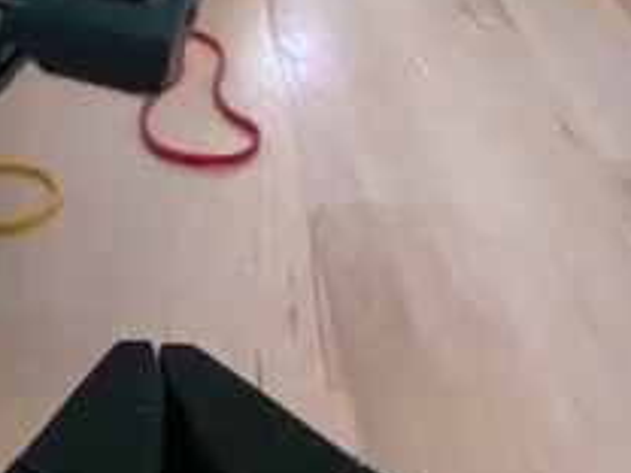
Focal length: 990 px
Q1. Which is closest to the camera between the point at (195, 53) and the point at (265, 219)?
A: the point at (265, 219)
B: the point at (195, 53)
A1. A

Q2. Straight-line distance, the point at (195, 53) to the point at (617, 183)?
A: 0.052 meters
B: 0.089 meters
C: 0.155 meters
D: 0.269 meters
A2. C

Q3. How far is the point at (265, 219) located from the point at (71, 25)?
A: 0.066 meters
B: 0.109 meters
A3. B

Q4. Estimate the true distance between the point at (16, 441) and the point at (168, 419).
A: 0.072 meters
B: 0.326 meters
C: 0.154 meters
D: 0.690 meters
A4. C

Q5. What's the camera depth reading for the point at (459, 171)?
A: 0.323 meters
B: 0.198 meters
C: 0.121 meters
A5. A

Q6. Is the point at (617, 183) or the point at (16, 441) the nearer one?
A: the point at (617, 183)
B: the point at (16, 441)
A6. B

Q7. For this image, determine the depth of the point at (168, 419).
A: 0.186 meters
B: 0.127 meters
C: 0.086 meters
D: 0.274 meters
A7. C

